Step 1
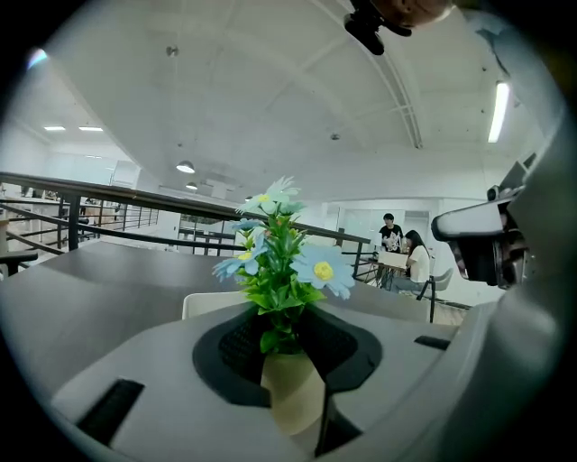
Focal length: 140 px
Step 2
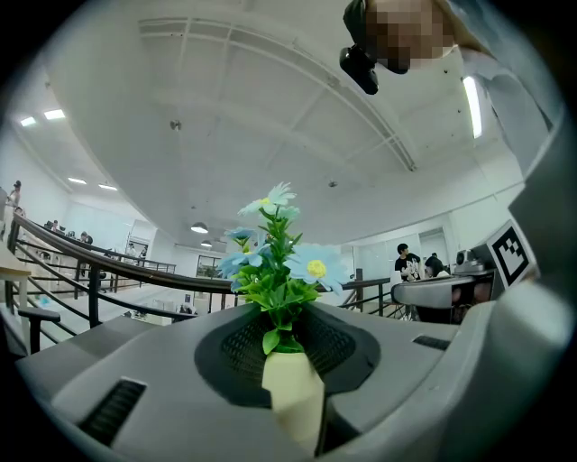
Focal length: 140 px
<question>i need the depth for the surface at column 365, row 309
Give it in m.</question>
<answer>roughly 3.73 metres</answer>
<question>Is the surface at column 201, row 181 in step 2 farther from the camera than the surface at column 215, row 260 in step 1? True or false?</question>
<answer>true</answer>
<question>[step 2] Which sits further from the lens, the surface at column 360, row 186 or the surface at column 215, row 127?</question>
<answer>the surface at column 360, row 186</answer>
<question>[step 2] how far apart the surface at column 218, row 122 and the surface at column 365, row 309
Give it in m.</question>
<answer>roughly 6.26 metres</answer>
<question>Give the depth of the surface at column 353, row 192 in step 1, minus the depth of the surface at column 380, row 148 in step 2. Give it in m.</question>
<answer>1.27 metres</answer>
